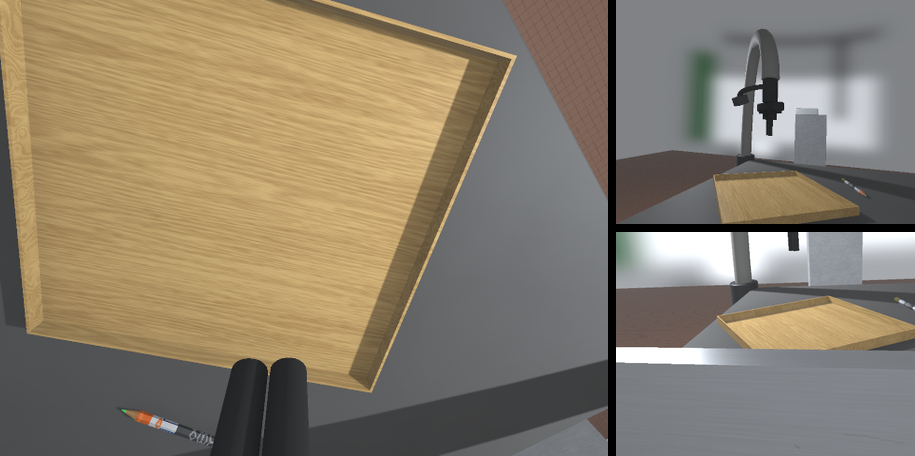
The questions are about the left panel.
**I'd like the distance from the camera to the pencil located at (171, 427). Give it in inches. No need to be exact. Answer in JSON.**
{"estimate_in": 12}

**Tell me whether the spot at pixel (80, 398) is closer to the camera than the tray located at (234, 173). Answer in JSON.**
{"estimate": false}

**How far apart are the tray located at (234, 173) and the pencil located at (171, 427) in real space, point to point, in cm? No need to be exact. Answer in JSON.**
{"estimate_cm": 27}

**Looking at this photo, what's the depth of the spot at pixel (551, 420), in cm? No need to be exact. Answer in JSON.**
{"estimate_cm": 33}

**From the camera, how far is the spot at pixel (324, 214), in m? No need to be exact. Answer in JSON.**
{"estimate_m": 0.24}

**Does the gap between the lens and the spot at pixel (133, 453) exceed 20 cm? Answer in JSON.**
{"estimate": true}

